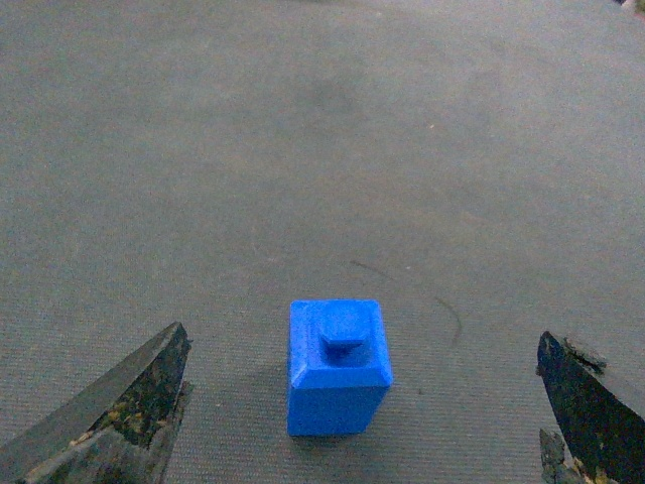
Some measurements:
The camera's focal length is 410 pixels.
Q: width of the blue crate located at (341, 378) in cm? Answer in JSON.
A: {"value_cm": 4.5}
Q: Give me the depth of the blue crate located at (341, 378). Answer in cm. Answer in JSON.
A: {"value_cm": 17.4}
